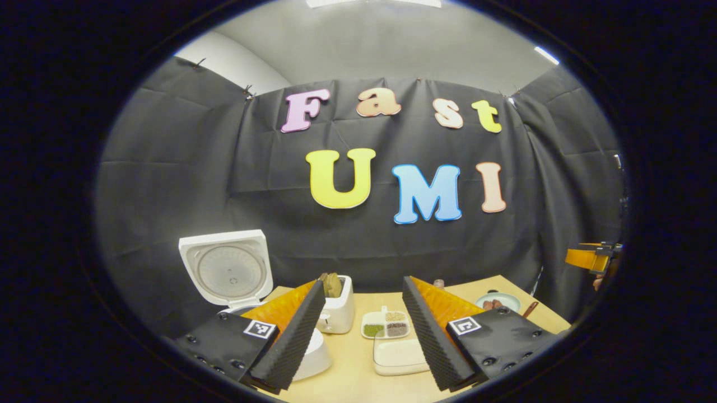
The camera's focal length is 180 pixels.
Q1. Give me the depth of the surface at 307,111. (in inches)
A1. 35.1

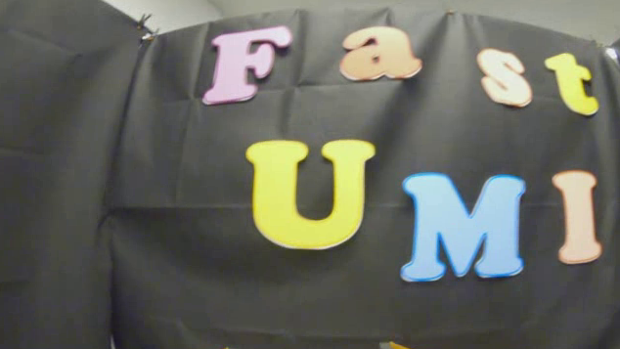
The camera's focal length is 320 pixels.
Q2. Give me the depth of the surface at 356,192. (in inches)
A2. 33.0

